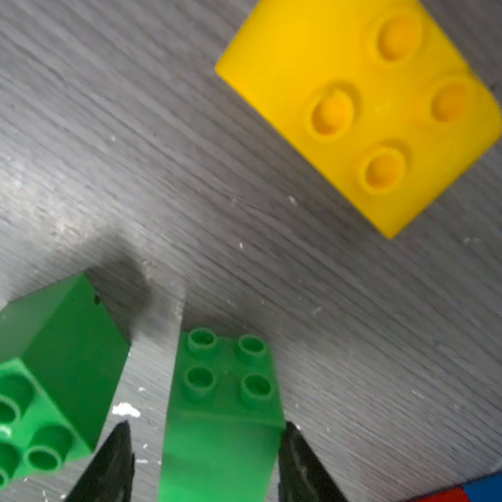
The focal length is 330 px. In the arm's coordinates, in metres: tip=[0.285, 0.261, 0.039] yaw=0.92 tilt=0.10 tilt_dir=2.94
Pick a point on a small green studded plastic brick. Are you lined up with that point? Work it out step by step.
Small green studded plastic brick: at (218, 426)
Where the gripper would land: (214, 437)
Error right in the image ≈ 0.001 m
Error up in the image ≈ 0.010 m
Image right, in the arm's axes = (cos(yaw), sin(yaw)) = (cos(0.92), sin(0.92)) = (0.606, 0.796)
Image up, in the arm's axes = (-sin(yaw), cos(yaw)) = (-0.796, 0.606)
Move = error right × image right + error up × image up = 0.001 × (0.606, 0.796) + 0.010 × (-0.796, 0.606) = (-0.007, 0.007) m
Goal = tip + move = (0.285, 0.261) + (-0.007, 0.007) = (0.278, 0.268) m
Length of the move = √((-0.007)² + 0.007²) = 0.010 m
Lined up (within 0.02 m)? 0.010 < 0.02, so yes
